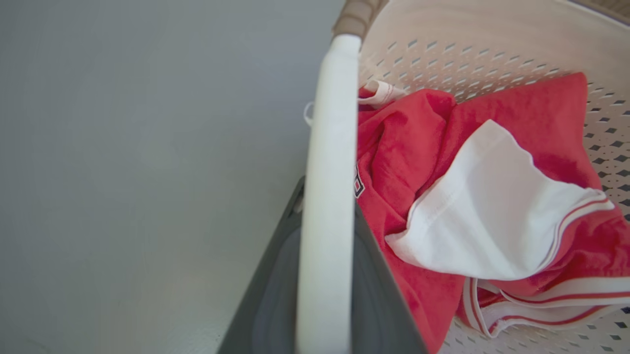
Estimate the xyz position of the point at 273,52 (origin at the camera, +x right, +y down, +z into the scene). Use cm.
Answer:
(-3.7, -10.7, 21.9)

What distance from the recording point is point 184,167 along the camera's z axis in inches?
7.80

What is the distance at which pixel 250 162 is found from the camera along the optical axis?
20.8 cm

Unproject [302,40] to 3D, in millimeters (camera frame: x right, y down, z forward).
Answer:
(-11, -121, 224)

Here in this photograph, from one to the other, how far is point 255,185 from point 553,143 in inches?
8.02

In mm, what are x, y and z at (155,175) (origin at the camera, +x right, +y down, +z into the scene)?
(-128, 5, 193)

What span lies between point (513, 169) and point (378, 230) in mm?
81

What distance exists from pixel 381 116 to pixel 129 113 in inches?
7.81

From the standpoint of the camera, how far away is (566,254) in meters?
0.14

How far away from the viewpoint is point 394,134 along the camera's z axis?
0.13 metres

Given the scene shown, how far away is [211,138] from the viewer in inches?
8.03

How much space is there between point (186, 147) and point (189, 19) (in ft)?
0.38

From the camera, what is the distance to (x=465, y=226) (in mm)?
132

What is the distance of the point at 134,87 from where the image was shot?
0.20m

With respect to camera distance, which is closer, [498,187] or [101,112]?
[498,187]

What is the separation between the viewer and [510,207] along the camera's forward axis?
12.9 centimetres

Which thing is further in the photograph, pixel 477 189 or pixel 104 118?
pixel 104 118

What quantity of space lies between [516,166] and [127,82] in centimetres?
28.2

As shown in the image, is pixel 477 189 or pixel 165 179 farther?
pixel 165 179

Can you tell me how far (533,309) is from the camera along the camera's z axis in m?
0.16

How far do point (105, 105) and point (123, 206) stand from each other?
84 millimetres
